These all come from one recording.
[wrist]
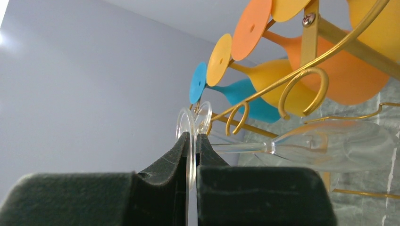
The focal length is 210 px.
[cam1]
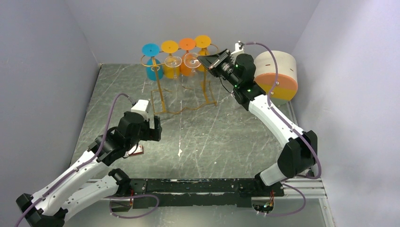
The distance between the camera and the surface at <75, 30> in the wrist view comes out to 669 millimetres.
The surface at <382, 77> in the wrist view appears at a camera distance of 224 millimetres.
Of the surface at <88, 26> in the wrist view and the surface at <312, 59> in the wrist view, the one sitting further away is the surface at <88, 26> in the wrist view.
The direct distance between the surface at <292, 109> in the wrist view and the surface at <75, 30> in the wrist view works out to 713 millimetres.
